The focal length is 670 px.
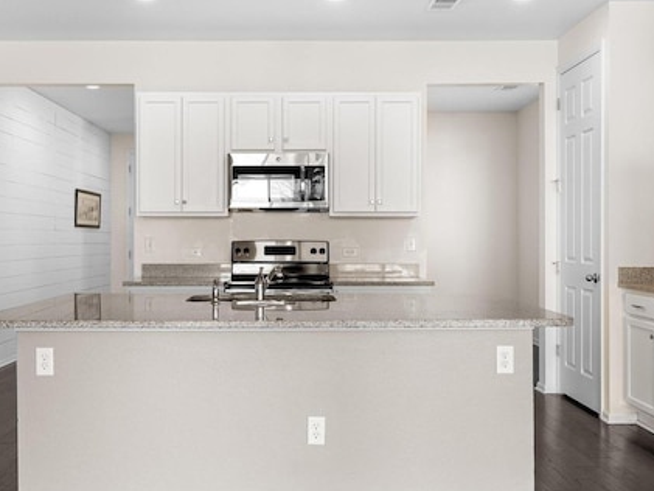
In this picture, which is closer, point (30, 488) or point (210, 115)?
point (30, 488)

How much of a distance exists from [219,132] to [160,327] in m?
2.88

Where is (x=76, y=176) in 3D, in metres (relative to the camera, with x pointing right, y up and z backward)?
(-2.90, 0.80, -7.51)

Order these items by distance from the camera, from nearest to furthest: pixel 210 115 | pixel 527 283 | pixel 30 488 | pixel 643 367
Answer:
pixel 30 488, pixel 643 367, pixel 210 115, pixel 527 283

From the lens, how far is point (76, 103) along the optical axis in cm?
692

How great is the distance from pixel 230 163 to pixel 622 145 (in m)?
2.71

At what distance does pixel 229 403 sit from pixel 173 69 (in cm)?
331

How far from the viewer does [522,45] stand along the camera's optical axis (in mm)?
5429

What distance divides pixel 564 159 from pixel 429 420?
313cm

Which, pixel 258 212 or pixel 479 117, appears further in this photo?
pixel 479 117

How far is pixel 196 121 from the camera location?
5129mm

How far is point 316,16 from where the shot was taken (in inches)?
186

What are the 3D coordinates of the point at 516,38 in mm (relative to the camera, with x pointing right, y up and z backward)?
(1451, 1601, -5349)

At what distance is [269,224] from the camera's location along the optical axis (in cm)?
545

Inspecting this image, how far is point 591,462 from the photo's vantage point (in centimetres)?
368

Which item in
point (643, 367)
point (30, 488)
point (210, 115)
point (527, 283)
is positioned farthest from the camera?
point (527, 283)

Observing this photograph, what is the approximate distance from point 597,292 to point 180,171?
3126 mm

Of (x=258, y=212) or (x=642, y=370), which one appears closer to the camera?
(x=642, y=370)

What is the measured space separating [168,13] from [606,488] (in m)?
3.89

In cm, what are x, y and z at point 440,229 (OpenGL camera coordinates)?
(131, 19, -798)

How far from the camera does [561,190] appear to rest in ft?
17.5

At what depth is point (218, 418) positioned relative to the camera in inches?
108

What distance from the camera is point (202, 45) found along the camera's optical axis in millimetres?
5224
